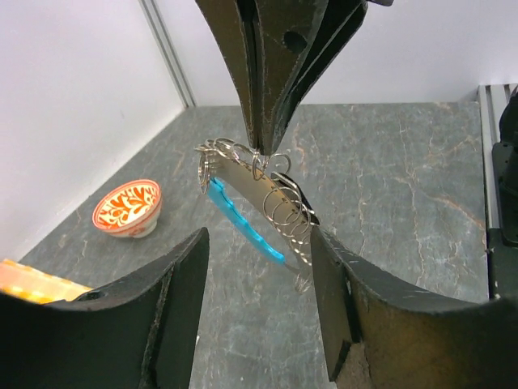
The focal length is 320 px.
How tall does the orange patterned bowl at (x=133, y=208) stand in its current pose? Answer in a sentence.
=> The orange patterned bowl at (x=133, y=208) rises 5.8 centimeters from the table.
